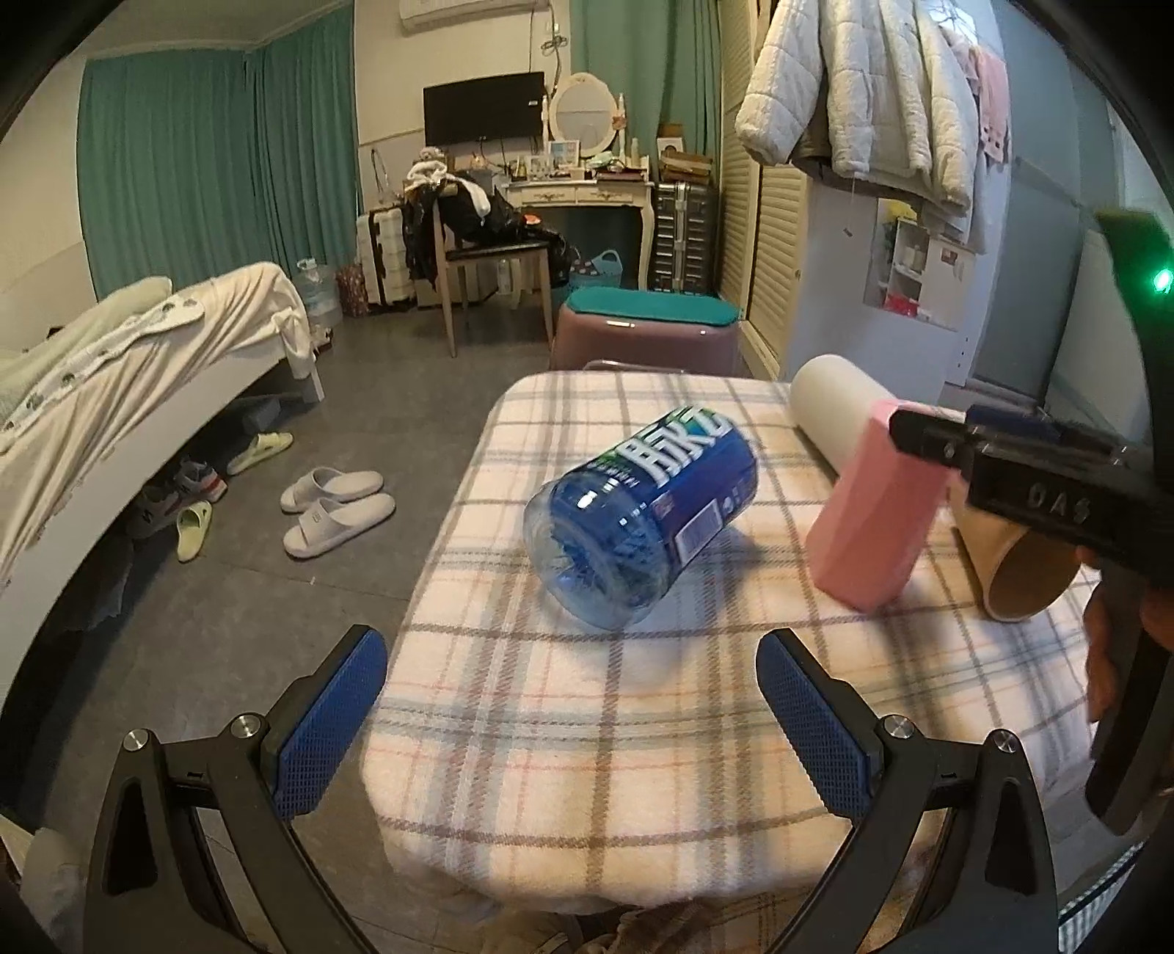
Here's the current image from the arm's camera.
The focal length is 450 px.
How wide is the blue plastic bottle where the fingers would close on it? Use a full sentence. A gripper closing on the blue plastic bottle needs an opening of about 5.8 cm.
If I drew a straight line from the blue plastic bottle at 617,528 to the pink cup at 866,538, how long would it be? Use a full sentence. The distance from the blue plastic bottle at 617,528 to the pink cup at 866,538 is 12.5 cm.
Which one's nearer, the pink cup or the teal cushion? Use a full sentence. Checking the pink cup against the teal cushion, the one with less depth is the pink cup.
